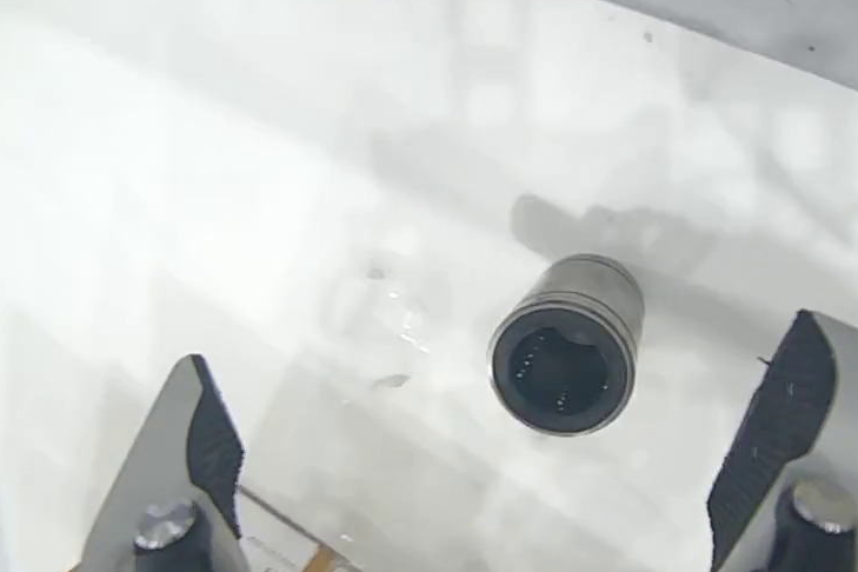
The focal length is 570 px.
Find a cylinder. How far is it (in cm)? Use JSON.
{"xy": [567, 346], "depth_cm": 20.4}
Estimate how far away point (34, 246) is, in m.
0.37
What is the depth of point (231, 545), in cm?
8.5
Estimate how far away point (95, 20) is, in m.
0.29
